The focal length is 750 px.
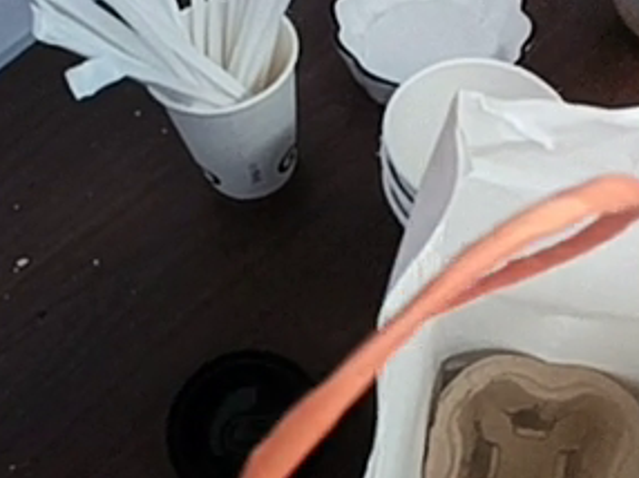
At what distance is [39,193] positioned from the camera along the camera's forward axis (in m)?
0.511

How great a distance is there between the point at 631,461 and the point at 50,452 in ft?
1.064

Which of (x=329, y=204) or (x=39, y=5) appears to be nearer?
(x=39, y=5)

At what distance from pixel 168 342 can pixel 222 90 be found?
0.155 metres

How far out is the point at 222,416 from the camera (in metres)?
0.415

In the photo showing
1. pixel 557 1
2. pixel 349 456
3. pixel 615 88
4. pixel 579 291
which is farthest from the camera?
pixel 557 1

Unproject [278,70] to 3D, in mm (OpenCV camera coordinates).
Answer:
(-23, -100, 439)

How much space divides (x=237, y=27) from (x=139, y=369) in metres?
0.211

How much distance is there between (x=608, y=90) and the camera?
20.20 inches

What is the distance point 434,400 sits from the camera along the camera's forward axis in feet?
1.217

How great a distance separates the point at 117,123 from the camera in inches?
21.01

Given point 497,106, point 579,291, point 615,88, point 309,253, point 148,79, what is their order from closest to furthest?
1. point 497,106
2. point 579,291
3. point 148,79
4. point 309,253
5. point 615,88

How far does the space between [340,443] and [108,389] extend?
0.144 m

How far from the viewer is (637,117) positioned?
179 millimetres

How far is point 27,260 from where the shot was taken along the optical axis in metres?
0.484

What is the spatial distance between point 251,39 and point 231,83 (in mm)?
29

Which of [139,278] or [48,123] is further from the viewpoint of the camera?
[48,123]

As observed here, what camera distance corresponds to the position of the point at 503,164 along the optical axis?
20.0 cm

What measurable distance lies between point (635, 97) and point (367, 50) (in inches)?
7.78

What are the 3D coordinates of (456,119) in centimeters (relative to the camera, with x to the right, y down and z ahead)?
(3.5, -3.0, 18.7)

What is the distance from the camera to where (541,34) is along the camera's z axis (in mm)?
543

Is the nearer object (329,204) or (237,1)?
(237,1)

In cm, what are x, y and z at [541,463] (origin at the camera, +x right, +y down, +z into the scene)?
(11.6, 11.2, 36.3)
